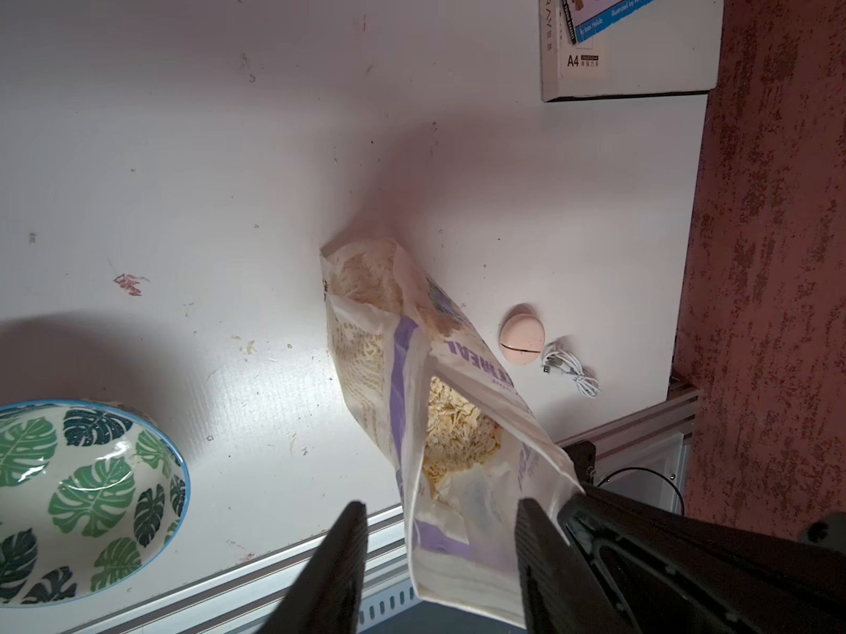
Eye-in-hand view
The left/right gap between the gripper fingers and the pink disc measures three inches to the right.
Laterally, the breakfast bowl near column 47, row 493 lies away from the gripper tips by ten inches to the left.
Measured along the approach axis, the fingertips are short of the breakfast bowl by four inches.
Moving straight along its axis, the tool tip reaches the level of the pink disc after ten inches.
